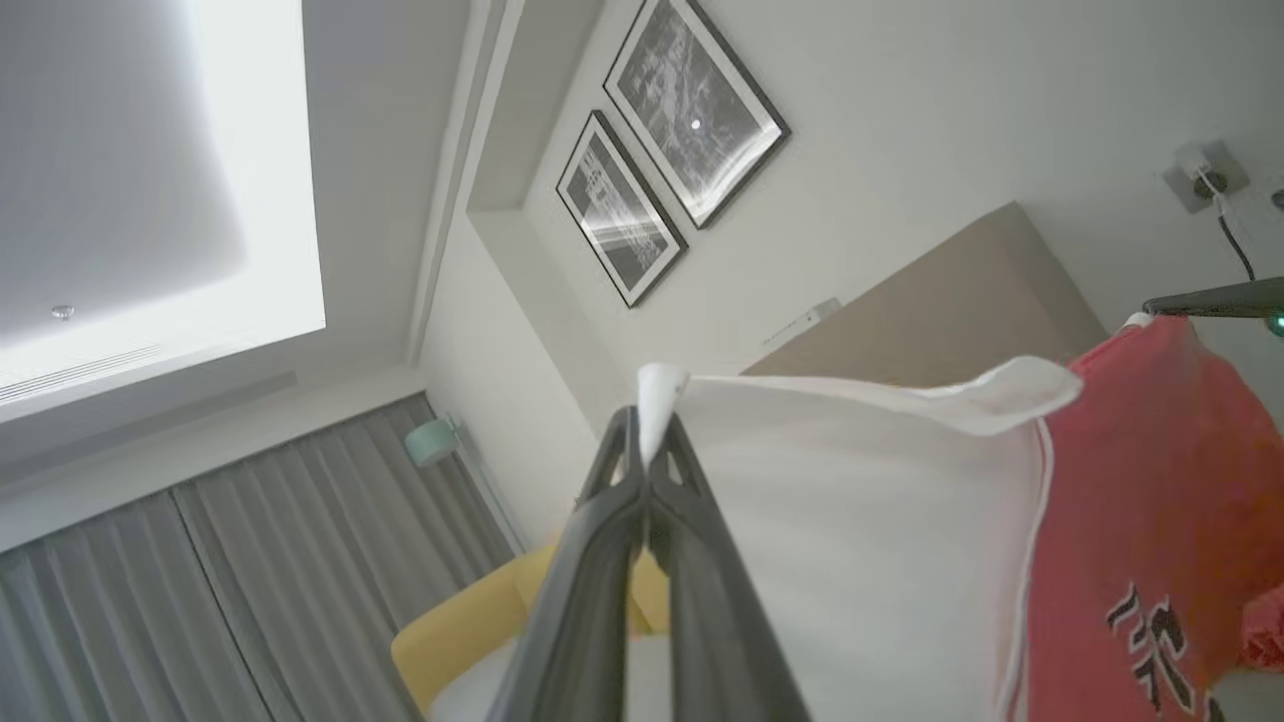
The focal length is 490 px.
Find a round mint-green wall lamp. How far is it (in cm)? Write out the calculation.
Position in the image: (432, 440)
Endpoints: (409, 453), (454, 430)
Apparent size = √((454 - 409)² + (453 - 430)²) = 51 px
Actual size ≈ 29.0 cm
Distance = focal length × actual size / apparent size = 490 × 29.0 / 51 = 278.6 cm
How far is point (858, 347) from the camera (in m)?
1.052
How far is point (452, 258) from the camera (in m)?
2.405
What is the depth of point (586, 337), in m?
2.136
